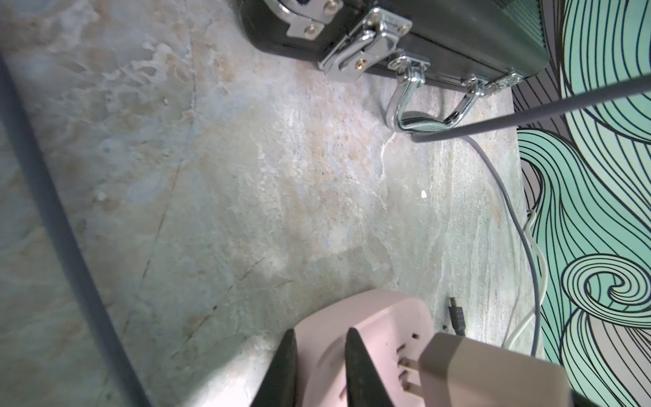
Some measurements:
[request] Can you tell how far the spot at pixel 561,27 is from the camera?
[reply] 36 cm
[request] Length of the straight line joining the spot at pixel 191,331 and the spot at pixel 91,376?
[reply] 3 cm
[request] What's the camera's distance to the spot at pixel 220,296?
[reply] 10 cm
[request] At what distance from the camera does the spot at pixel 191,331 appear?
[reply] 9 cm
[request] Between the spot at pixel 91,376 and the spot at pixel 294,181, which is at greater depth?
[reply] the spot at pixel 294,181
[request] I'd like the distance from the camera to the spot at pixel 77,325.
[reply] 7 cm
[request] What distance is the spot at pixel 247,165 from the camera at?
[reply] 11 cm
